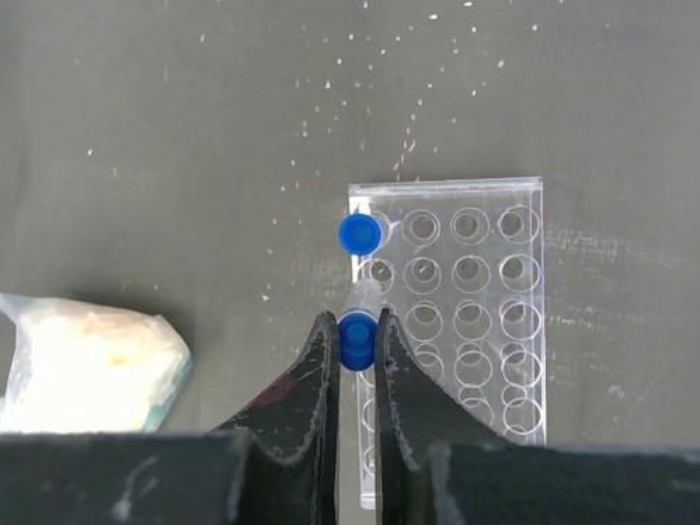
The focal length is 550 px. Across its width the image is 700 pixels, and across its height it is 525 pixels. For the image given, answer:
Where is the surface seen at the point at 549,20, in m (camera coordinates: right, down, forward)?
(0.086, -0.105, 0.231)

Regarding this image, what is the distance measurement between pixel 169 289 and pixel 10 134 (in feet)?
0.368

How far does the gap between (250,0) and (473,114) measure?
115 mm

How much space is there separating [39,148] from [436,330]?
0.214m

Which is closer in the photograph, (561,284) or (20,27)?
(561,284)

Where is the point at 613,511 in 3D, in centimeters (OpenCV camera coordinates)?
(1.5, 1.4, 3.1)

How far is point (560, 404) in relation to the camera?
245 mm

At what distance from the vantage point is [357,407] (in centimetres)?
10.1

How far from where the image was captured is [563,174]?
236 millimetres

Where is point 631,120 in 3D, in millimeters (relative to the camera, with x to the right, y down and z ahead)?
(122, -61, 229)

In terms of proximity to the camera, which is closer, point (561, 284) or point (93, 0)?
point (561, 284)

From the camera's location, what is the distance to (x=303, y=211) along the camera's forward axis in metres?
0.257

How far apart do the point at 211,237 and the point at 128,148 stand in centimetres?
6.0

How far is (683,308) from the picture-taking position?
9.14 inches

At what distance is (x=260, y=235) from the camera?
261mm

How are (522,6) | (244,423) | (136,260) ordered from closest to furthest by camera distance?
(244,423), (522,6), (136,260)

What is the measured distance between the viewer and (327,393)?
3.76 inches

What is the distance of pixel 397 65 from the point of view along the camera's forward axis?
0.243 metres

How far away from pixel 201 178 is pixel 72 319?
0.084m

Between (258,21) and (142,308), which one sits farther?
(142,308)

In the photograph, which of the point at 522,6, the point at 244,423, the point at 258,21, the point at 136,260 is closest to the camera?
the point at 244,423

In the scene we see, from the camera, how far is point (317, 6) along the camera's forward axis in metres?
0.247

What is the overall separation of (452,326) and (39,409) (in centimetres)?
18.5
